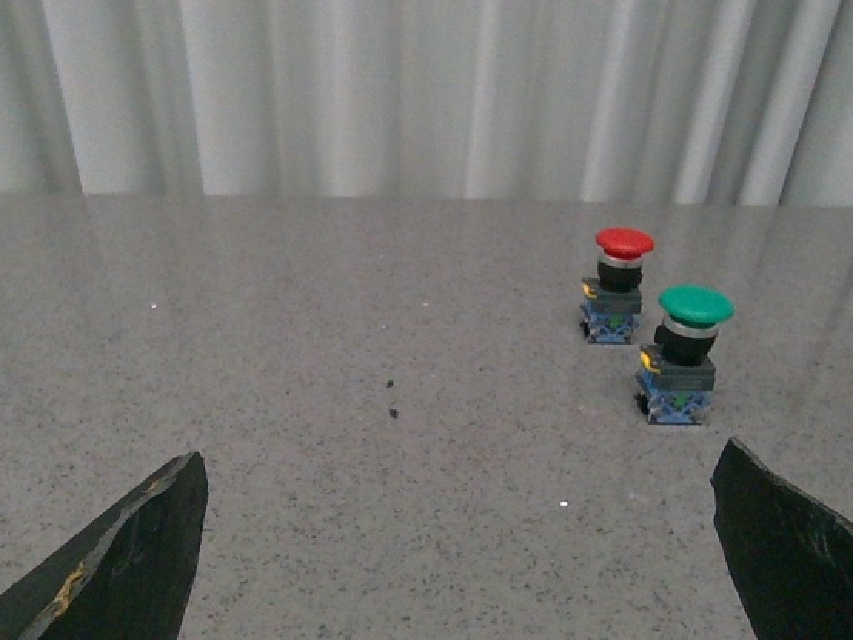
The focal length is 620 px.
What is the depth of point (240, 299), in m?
0.497
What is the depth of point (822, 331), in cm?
45.4
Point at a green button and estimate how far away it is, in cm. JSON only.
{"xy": [699, 306], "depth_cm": 32.5}
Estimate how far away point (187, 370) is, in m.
0.406
